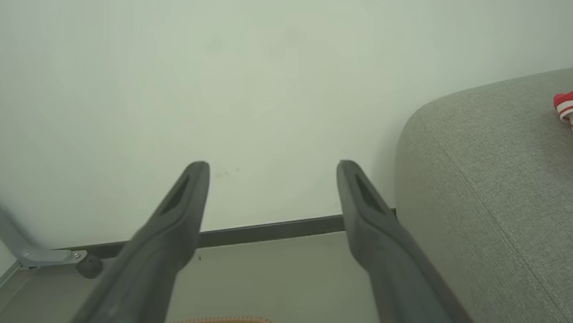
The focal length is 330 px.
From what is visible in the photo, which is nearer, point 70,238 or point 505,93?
point 505,93

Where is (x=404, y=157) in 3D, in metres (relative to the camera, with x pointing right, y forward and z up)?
(0.187, 0.514, 0.007)

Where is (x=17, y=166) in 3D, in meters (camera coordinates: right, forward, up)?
(-0.644, 0.758, -0.012)

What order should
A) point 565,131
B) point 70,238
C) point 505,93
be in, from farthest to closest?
1. point 70,238
2. point 505,93
3. point 565,131

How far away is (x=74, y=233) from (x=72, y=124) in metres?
0.346

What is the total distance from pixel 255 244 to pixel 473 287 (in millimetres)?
571

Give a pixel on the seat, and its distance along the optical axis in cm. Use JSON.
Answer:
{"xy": [521, 217], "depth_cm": 27.3}

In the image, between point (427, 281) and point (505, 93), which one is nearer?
point (427, 281)

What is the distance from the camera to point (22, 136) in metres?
0.713

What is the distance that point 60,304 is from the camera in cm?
77.9

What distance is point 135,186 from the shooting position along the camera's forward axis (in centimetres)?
75.9

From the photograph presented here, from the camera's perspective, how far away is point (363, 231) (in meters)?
0.083

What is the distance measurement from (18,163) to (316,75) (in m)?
0.730

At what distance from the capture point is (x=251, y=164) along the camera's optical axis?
69.8 centimetres

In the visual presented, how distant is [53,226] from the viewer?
0.856 metres

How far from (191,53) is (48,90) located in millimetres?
325

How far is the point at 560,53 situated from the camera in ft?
1.706

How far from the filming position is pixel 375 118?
24.26 inches
